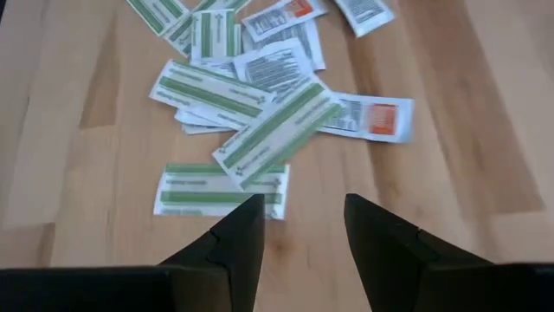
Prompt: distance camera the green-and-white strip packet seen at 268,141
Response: 187 mm.

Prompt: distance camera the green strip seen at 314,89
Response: 193 mm.

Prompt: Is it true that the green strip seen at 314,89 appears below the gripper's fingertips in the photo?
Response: No.

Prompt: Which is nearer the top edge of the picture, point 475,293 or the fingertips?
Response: The fingertips.

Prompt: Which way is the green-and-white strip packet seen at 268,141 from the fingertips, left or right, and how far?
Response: Left: 19 mm.

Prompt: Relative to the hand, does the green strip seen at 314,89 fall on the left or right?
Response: Right.

